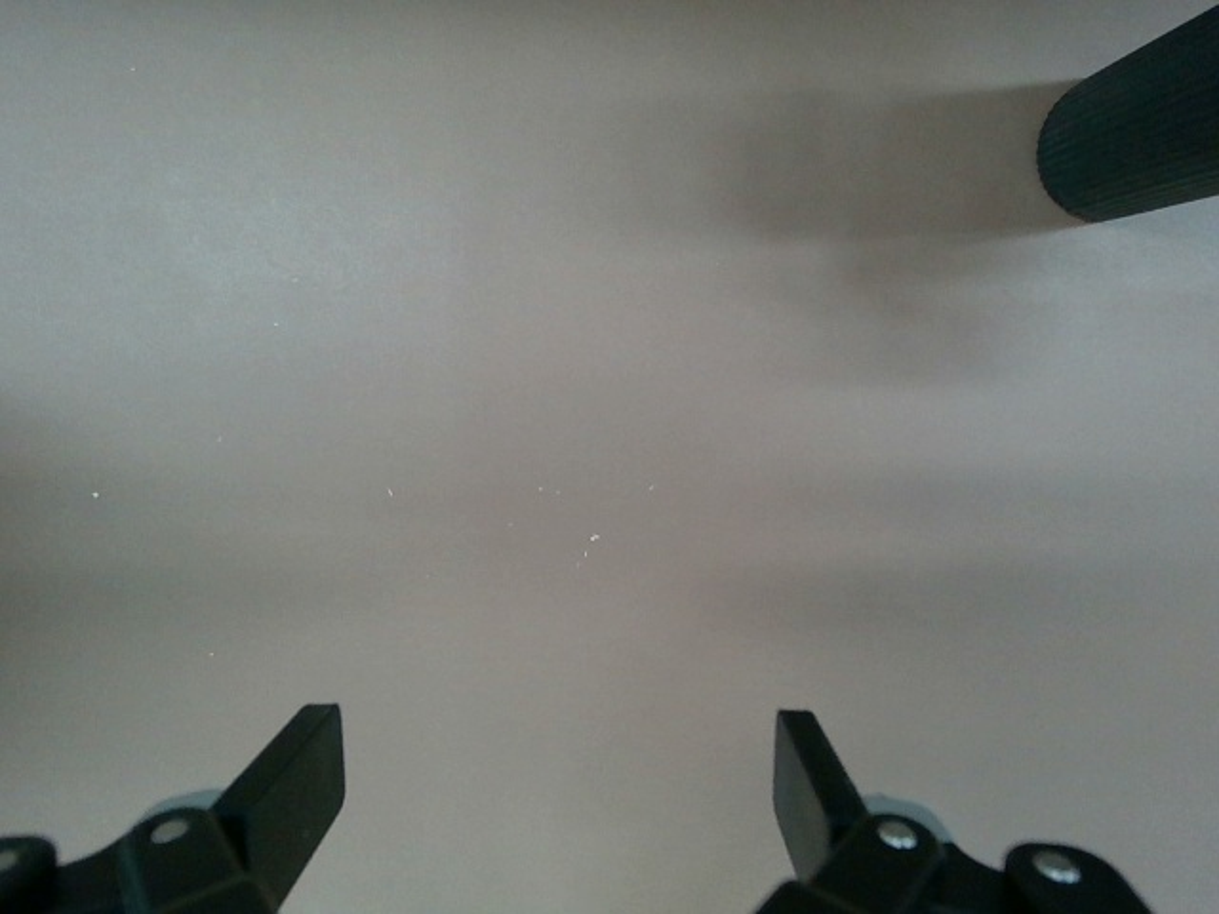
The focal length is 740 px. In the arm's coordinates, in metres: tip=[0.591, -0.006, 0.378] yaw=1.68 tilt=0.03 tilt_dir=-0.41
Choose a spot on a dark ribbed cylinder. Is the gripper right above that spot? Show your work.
Dark ribbed cylinder: at (1134, 143)
Spot straight below the gripper: (601, 468)
Offset right in the picture ≈ 0.300 m
Offset up in the picture ≈ 0.193 m
Picture right, in the arm's axes = (cos(yaw), sin(yaw)) = (cos(1.68), sin(1.68)) = (-0.109, 0.994)
Picture up, in the arm's axes = (-sin(yaw), cos(yaw)) = (-0.994, -0.109)
Move = offset right * picture right + offset up * picture up = 0.300 * (-0.109, 0.994) + 0.193 * (-0.994, -0.109) = (-0.225, 0.277) m
Goal = tip + move = (0.591, -0.006) + (-0.225, 0.277) = (0.366, 0.271) m
Distance to move = sqrt((-0.225)^2 + 0.277^2) = 0.357 m
Lined up (within 0.02 m)? 0.357 >= 0.02, so no
